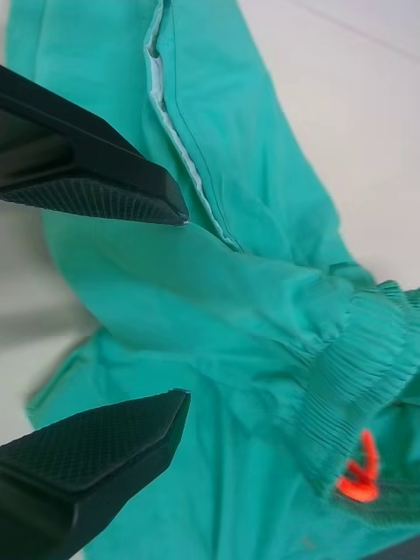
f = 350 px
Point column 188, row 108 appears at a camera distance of 16.2 centimetres.
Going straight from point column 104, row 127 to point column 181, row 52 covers 12.9 centimetres.
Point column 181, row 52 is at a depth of 16.6 centimetres.
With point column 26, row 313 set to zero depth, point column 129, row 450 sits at -7.5 centimetres.
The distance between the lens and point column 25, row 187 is 6.6 centimetres.
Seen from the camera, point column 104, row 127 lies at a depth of 6.6 centimetres.
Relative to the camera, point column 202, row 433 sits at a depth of 16.7 centimetres.
